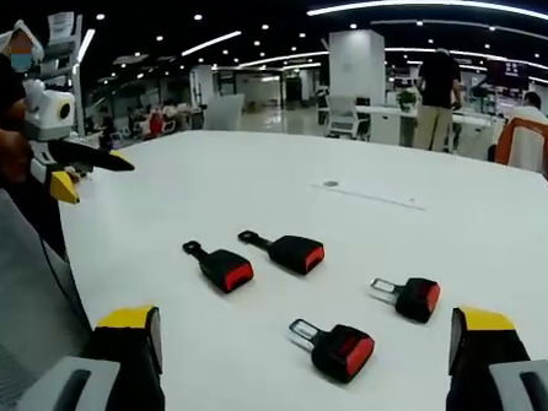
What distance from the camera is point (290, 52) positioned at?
578.0 centimetres

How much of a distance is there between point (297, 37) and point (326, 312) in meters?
6.581

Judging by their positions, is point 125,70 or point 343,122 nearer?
point 343,122

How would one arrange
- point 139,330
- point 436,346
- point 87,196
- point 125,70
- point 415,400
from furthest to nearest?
point 125,70, point 87,196, point 436,346, point 415,400, point 139,330

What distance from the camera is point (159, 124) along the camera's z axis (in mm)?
4561

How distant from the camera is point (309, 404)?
18.1cm

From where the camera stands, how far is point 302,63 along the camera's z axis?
5814mm

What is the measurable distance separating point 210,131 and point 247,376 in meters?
1.802

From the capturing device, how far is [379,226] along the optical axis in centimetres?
47.0

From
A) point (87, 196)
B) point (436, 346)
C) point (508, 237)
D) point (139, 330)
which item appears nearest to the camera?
point (139, 330)

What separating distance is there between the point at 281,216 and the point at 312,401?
393 mm

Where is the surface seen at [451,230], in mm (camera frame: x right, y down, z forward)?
(346, 51, 422)

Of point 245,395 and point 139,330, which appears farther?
point 245,395

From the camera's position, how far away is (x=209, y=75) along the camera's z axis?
605.1cm

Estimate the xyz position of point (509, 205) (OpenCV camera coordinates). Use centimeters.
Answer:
(61.9, 0.5, 47.7)

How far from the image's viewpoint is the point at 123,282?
13.87 inches

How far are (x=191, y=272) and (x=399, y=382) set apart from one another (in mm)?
319

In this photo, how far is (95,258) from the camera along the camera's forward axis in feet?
1.356

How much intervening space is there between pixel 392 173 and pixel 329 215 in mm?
371

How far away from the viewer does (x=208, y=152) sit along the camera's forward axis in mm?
1188

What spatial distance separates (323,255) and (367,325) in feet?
0.457

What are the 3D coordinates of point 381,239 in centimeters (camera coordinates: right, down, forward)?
(18.7, 6.1, 42.5)

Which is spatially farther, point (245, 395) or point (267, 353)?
point (267, 353)
